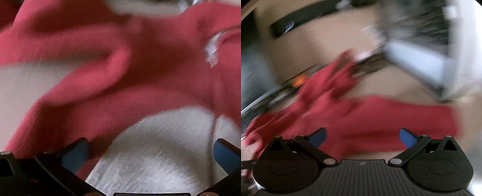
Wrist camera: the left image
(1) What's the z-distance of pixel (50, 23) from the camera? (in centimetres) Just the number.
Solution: 16.8
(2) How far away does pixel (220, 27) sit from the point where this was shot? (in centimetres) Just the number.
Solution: 31.2
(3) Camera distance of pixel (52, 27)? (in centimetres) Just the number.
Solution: 17.1
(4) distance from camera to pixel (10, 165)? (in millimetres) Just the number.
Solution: 78
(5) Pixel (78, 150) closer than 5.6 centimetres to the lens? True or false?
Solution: false
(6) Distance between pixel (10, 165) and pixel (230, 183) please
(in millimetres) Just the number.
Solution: 96
